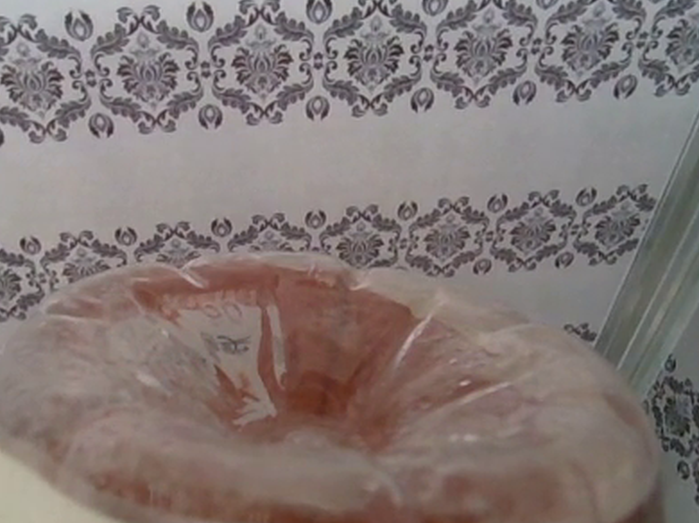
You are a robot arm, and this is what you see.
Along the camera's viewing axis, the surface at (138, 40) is 0.357 m out.
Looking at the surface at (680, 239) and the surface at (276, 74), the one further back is the surface at (680, 239).
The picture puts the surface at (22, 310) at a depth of 0.454 m.
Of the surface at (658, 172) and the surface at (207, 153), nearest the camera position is the surface at (207, 153).
